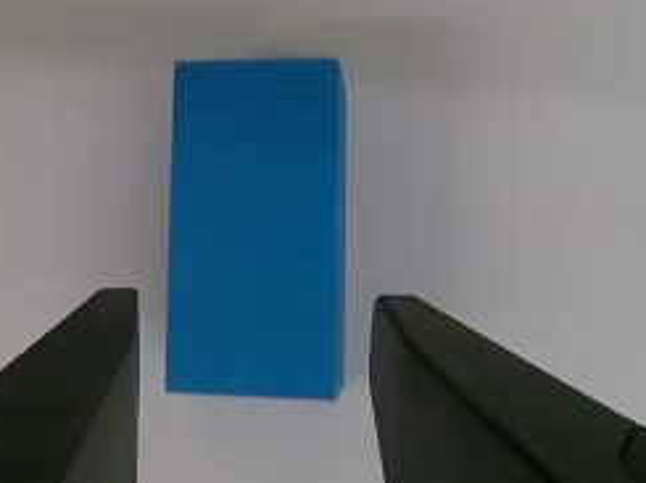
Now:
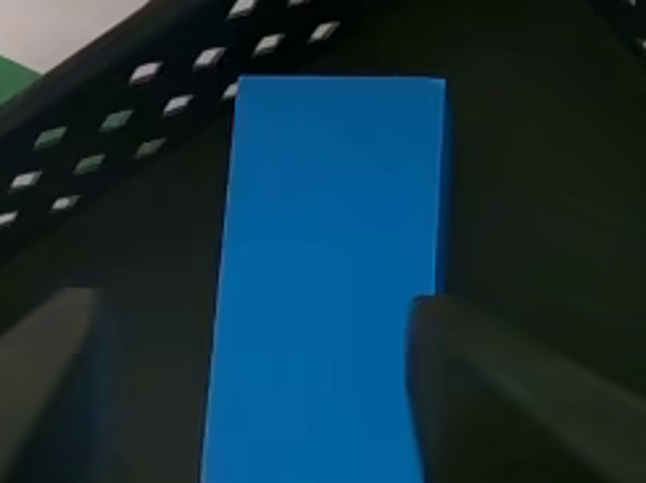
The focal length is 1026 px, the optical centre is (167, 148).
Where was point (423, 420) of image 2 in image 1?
on the gripper
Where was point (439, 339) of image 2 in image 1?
on the gripper
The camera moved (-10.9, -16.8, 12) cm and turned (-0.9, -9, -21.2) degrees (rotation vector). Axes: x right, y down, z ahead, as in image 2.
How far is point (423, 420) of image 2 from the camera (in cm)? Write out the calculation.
In image 1: it moves with the camera, so can't triangulate
Depth by eye ~ 10.2 cm
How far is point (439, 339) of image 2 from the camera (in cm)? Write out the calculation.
In image 1: it moves with the camera, so can't triangulate
Depth by eye ~ 9.6 cm
